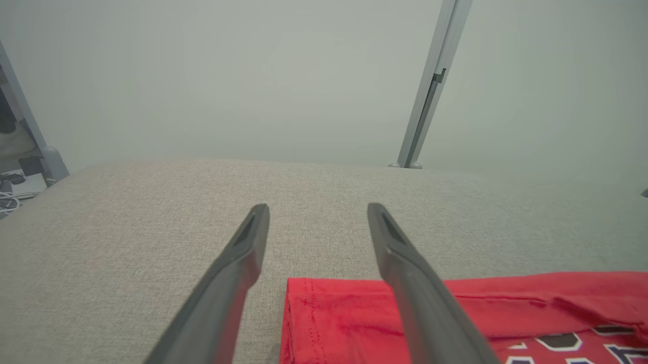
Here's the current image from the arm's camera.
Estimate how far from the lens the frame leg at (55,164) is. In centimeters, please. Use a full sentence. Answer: Looking through the camera, the frame leg at (55,164) is about 66.4 cm away.
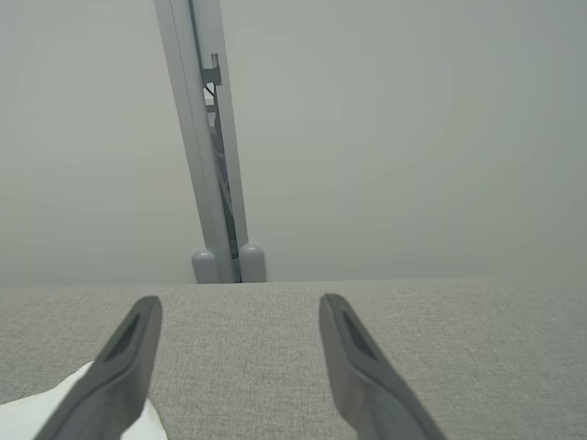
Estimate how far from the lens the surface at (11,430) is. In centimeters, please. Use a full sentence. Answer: Looking through the camera, the surface at (11,430) is about 16.8 cm away.
